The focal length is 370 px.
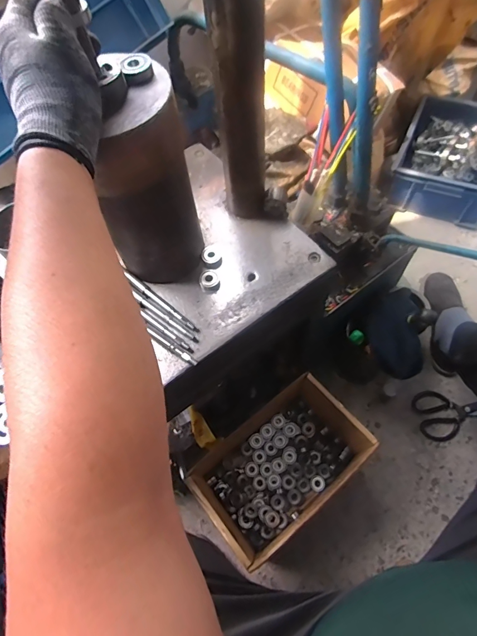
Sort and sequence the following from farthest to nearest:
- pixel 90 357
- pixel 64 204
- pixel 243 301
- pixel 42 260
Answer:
1. pixel 243 301
2. pixel 64 204
3. pixel 42 260
4. pixel 90 357

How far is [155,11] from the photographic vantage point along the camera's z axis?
59.3 centimetres

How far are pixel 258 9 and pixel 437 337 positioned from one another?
0.81 meters

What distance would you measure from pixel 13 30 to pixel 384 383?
2.971 feet

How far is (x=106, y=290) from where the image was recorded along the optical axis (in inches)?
9.17

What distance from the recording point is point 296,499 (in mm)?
763

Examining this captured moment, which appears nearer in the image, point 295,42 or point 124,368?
point 124,368

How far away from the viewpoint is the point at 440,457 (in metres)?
0.82

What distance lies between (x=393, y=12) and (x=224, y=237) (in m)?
0.80

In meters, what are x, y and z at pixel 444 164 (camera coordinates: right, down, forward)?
(0.647, -0.484, 1.148)

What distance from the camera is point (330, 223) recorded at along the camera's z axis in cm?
71.1

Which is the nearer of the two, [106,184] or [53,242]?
[53,242]

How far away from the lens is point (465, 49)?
1166 millimetres

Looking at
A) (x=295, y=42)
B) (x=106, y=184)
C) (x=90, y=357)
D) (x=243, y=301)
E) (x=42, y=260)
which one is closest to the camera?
(x=90, y=357)

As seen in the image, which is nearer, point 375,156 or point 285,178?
point 285,178

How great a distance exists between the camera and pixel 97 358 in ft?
0.63

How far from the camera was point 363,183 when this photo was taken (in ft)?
2.06

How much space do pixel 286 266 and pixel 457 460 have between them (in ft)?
2.06

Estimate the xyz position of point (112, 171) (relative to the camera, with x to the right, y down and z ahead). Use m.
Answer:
(-0.129, -0.150, 0.373)

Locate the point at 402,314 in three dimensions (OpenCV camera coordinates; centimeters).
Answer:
(34.2, -0.8, 76.5)

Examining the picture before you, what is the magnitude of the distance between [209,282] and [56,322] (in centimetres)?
36.9

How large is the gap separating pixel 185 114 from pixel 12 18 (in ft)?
2.05

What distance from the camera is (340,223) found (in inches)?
27.80
